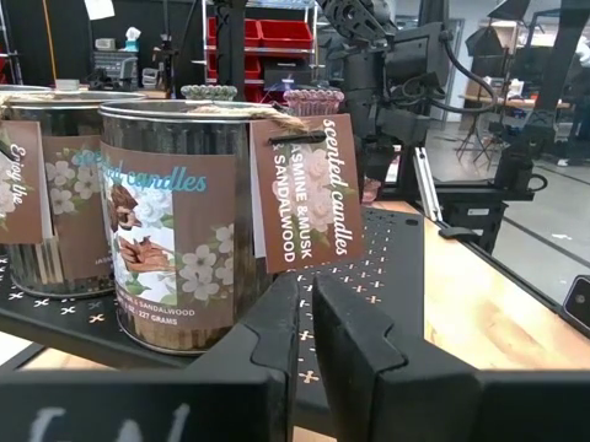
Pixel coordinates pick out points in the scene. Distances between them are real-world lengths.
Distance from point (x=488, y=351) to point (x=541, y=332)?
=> Roughly 7.7cm in a straight line.
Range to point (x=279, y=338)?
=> Roughly 6.9cm from the viewpoint.
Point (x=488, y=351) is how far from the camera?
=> That's 38.4cm.
